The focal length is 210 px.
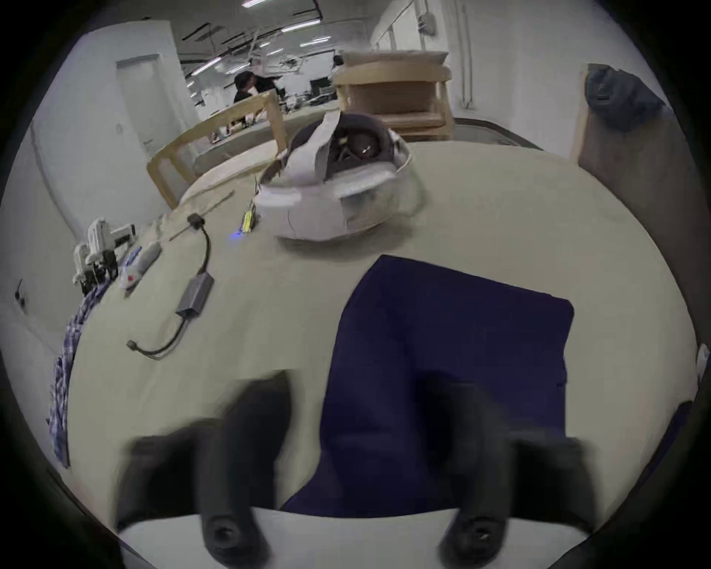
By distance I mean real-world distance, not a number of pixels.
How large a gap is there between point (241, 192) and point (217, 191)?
13.3 centimetres

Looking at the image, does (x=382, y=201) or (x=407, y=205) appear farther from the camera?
(x=407, y=205)

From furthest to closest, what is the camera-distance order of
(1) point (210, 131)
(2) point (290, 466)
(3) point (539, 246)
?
1. (1) point (210, 131)
2. (3) point (539, 246)
3. (2) point (290, 466)

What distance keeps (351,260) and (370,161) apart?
0.11m

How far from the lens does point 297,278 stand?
19.6 centimetres

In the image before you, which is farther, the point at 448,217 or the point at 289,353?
the point at 448,217

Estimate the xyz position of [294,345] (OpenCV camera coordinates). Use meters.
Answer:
(-0.047, 0.047, 0.155)

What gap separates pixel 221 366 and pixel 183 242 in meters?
0.31

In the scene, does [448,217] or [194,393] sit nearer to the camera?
[194,393]

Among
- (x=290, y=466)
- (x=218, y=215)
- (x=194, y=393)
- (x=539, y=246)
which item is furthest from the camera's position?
(x=218, y=215)

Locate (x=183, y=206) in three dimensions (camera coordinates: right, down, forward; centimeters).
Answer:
(-53.2, -24.4, 47.8)

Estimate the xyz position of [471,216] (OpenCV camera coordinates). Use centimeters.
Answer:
(13.7, -8.1, 21.6)

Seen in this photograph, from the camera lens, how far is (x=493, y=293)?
147 millimetres

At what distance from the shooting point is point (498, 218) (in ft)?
0.68

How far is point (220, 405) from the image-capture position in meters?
0.13

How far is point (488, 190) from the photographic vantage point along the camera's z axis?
0.812 feet

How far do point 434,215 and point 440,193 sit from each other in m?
0.06

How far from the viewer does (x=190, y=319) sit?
0.620 ft

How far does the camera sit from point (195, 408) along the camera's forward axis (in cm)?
12.6

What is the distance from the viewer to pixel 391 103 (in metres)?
0.75

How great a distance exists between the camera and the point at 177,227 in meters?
0.37

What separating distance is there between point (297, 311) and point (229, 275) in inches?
4.47

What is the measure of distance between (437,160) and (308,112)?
1354 millimetres
